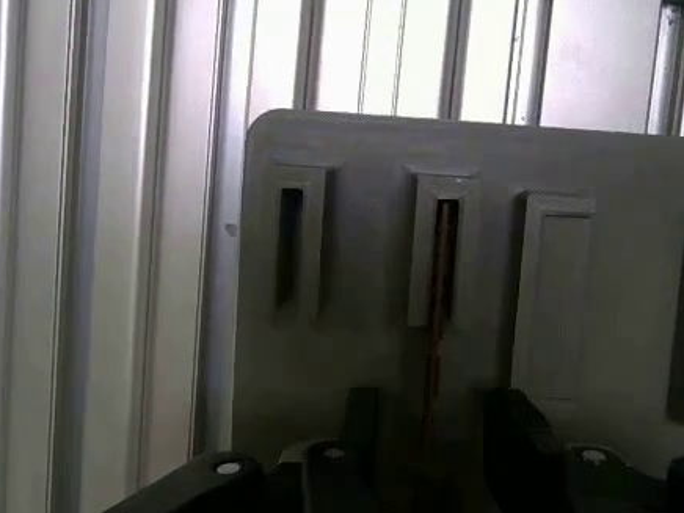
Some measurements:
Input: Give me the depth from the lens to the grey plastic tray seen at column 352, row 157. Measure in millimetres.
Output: 159 millimetres
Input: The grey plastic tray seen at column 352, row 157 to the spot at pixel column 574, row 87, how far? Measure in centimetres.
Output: 6.4 centimetres
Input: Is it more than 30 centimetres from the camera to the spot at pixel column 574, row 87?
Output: no
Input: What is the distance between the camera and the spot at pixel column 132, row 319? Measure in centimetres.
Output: 17.7 centimetres
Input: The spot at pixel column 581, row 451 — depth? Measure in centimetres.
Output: 11.4 centimetres
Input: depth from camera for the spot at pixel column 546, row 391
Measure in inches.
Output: 6.3 inches
